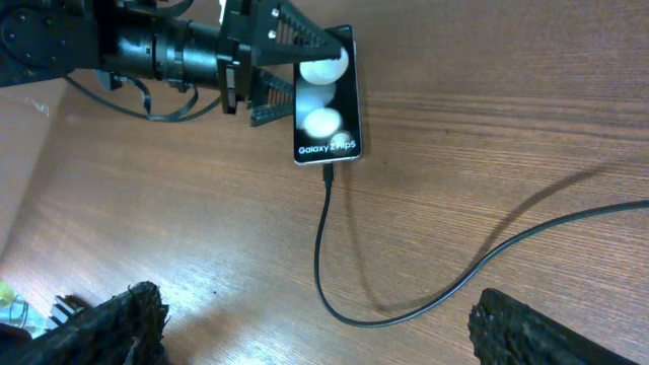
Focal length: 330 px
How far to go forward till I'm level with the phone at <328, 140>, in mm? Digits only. 254
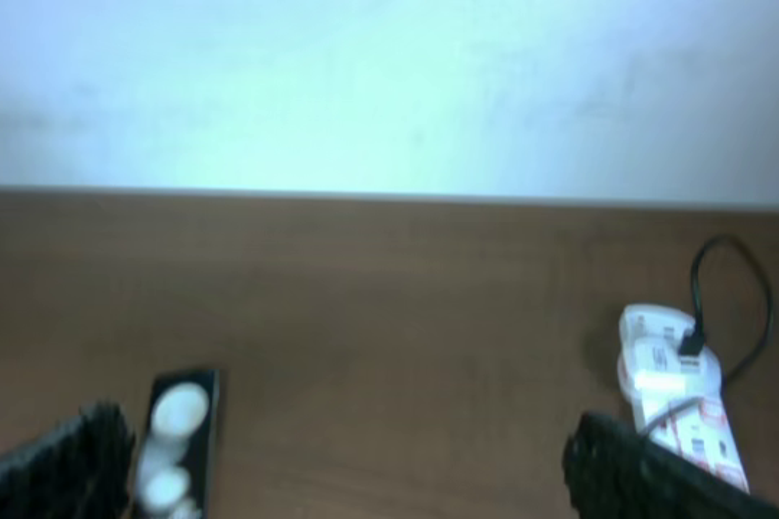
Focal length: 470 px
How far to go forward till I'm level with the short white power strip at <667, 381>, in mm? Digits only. 228
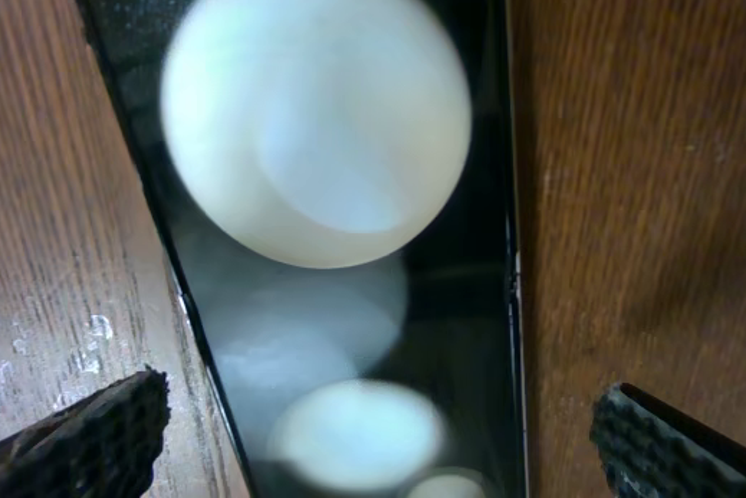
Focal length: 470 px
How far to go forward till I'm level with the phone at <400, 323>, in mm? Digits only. 14
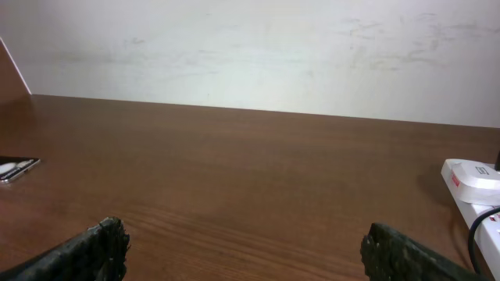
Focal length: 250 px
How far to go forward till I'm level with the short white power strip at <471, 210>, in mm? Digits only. 163
